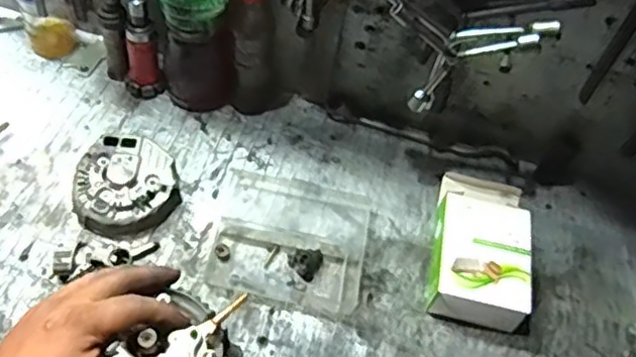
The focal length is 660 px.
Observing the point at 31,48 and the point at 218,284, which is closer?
the point at 218,284

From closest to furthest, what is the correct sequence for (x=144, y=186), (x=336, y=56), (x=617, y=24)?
(x=617, y=24) → (x=144, y=186) → (x=336, y=56)

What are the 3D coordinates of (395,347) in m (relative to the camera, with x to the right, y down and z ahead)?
(0.077, 0.169, 0.674)

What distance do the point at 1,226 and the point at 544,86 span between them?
609mm

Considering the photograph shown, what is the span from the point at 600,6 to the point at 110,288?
0.512 metres

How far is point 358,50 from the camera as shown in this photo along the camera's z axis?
0.767m

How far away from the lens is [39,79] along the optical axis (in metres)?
0.815

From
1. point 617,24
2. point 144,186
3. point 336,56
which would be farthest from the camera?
point 336,56

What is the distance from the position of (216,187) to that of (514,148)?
14.18 inches

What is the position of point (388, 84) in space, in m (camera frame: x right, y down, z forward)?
(0.083, -0.113, 0.785)

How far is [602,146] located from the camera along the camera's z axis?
75.6 cm

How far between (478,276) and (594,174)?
0.223 m

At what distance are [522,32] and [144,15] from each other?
415 mm

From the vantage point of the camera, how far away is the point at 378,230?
0.748 meters

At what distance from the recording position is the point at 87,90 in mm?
818

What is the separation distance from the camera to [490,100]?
76.3cm

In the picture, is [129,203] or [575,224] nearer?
[129,203]

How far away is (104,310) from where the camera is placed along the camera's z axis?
46.3 centimetres

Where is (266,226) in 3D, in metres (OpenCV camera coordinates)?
(-0.058, 0.053, 0.727)

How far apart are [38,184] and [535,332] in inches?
22.16

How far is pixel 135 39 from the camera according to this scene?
29.90 inches

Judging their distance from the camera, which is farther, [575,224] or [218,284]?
[575,224]

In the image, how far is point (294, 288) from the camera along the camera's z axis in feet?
2.277
